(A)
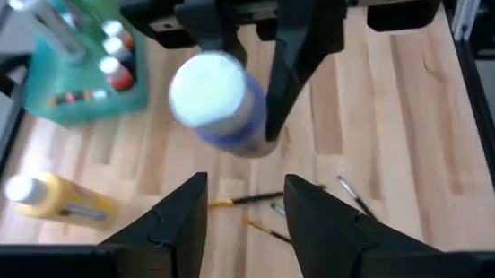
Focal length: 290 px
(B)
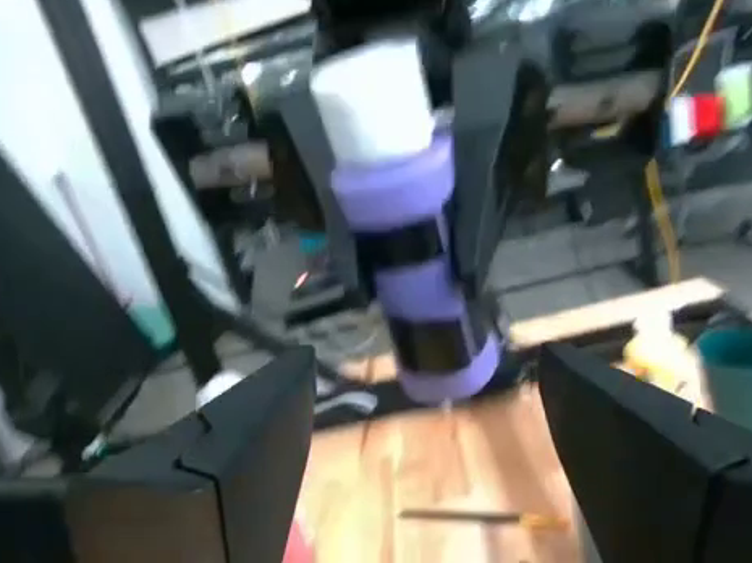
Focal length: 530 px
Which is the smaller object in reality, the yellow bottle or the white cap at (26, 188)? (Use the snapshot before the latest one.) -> the white cap
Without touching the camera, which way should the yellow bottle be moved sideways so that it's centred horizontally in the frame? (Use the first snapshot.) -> right
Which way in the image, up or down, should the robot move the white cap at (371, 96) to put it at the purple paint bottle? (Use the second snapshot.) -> down
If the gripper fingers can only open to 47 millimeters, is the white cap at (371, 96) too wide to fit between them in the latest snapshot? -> no
